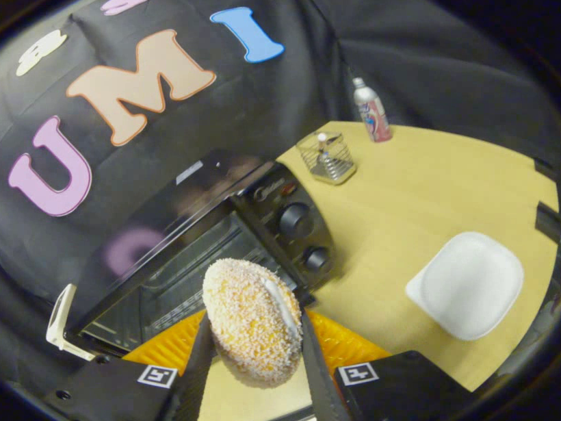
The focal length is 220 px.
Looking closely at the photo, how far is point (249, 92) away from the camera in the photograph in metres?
0.607

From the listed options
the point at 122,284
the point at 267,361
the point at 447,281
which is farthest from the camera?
the point at 447,281

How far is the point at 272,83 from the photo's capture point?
0.631 meters

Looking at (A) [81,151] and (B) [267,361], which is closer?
(B) [267,361]

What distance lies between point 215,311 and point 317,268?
14.2 centimetres

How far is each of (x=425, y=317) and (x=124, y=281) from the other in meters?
0.311

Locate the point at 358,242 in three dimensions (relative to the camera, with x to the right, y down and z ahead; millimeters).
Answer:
(118, 54, 323)

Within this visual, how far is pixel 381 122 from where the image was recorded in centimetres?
47.8

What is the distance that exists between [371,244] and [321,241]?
13.0 centimetres

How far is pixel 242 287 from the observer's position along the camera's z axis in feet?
0.367

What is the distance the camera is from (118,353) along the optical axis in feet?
0.505

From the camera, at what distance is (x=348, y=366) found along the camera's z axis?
63 millimetres

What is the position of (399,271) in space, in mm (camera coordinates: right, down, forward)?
(158, 87, 255)

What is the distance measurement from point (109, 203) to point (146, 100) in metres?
0.358

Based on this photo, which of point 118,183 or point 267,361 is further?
point 118,183

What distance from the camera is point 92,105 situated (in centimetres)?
37.7

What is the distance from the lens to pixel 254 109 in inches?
25.19

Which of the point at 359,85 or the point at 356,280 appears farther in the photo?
the point at 359,85

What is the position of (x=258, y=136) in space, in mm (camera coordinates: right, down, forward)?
(-66, -273, 682)

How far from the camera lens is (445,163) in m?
0.370

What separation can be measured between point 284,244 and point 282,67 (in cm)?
73.2

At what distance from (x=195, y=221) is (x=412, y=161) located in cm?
45.9

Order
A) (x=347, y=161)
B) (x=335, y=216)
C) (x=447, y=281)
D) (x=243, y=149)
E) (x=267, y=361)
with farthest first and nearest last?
(x=243, y=149) → (x=347, y=161) → (x=335, y=216) → (x=447, y=281) → (x=267, y=361)
